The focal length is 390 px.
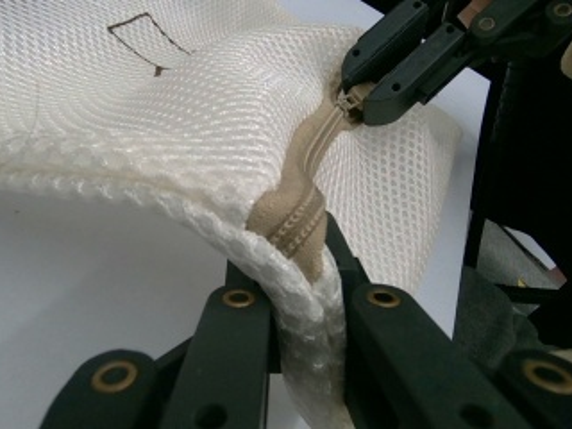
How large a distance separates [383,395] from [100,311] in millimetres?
79

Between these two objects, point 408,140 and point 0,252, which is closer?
point 0,252

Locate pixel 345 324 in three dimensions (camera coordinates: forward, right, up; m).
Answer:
(0.072, 0.011, -0.020)

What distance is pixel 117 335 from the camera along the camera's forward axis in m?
0.102

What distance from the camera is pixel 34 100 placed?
126 millimetres

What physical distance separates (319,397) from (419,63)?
11.9cm

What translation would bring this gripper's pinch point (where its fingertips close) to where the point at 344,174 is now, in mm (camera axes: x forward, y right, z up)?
(29, 22, 22)

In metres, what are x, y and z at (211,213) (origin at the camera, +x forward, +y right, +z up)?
(0.071, -0.014, 0.000)

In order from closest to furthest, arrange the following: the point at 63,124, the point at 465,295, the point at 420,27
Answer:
the point at 63,124, the point at 420,27, the point at 465,295

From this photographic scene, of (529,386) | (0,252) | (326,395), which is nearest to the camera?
(529,386)

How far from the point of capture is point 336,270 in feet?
0.254

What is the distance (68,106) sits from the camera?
0.438ft

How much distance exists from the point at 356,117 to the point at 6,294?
0.433ft

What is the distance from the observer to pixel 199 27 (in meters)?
0.222

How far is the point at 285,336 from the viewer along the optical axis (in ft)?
0.240

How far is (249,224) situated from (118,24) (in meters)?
0.162

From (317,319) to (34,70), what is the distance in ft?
0.458

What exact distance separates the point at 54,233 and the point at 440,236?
0.172 meters

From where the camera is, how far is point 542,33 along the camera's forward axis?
0.139 meters

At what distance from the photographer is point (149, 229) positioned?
0.416 ft

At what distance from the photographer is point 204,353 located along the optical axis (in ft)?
0.181

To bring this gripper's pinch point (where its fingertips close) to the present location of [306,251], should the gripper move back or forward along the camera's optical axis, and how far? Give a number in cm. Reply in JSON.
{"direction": "back", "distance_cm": 4.0}

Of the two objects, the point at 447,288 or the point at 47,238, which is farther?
the point at 447,288

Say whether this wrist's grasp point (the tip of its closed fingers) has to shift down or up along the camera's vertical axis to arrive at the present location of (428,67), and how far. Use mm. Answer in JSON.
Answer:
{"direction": "up", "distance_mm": 60}

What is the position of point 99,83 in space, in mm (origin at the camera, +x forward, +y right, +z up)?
(156, -79, 55)

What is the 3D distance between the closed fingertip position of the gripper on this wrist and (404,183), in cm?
7.1

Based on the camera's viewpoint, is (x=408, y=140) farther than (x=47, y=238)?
Yes
